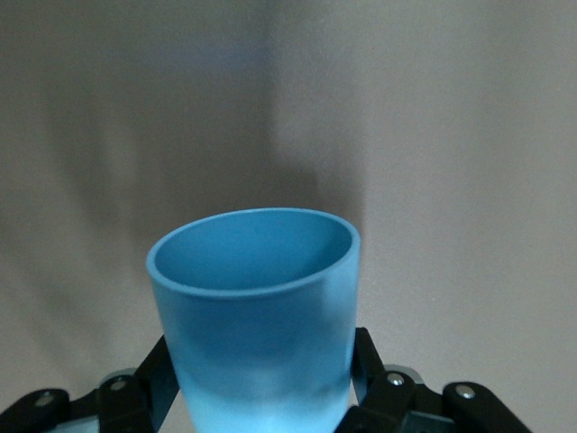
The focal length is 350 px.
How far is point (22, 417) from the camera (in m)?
0.096
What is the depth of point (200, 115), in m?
0.169
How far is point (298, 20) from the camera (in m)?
0.166
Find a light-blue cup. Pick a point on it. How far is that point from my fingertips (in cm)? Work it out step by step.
Where the fingertips would meet: pixel (267, 345), depth ≈ 16.4 cm
Light-blue cup: pixel (245, 342), depth ≈ 10.2 cm
Forward = object depth - fingertip depth = 10.2 - 16.4 = -6.2 cm
Right of the fingertips ≈ -0.2 cm
Down from the fingertips ≈ -2.3 cm
Distance = √(forward² + right² + down²) = √((-6.2)² + (-0.2)² + (-2.3)²) = 6.6 cm
